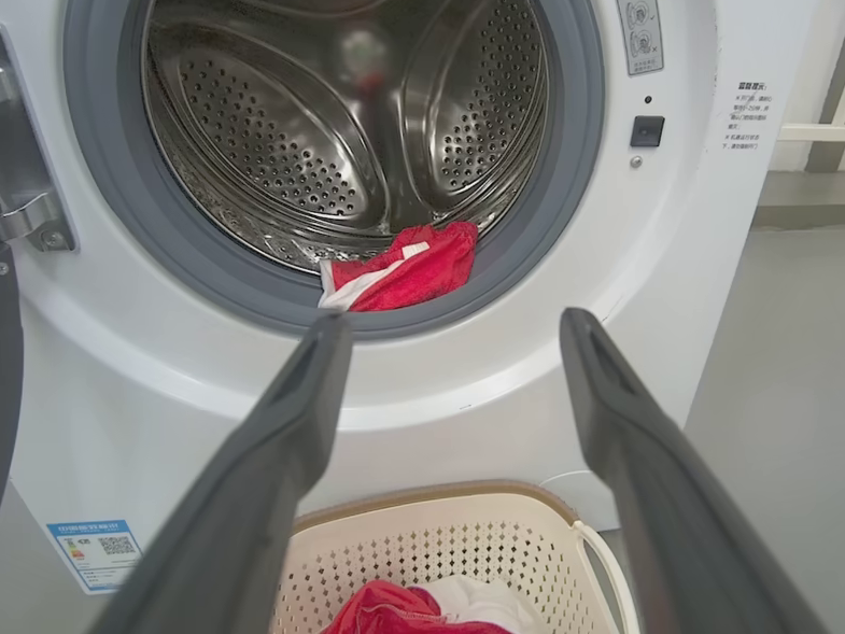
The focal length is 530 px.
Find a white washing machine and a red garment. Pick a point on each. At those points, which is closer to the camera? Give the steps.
White washing machine: at (200, 22), depth: about 59.3 cm
Red garment: at (416, 271), depth: about 41.4 cm
Compare the depths: 41.4 < 59.3
Answer: red garment
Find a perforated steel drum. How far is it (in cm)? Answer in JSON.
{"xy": [349, 78], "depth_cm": 64.3}
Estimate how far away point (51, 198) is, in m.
0.32
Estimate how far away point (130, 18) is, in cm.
28.9
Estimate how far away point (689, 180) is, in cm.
37.4
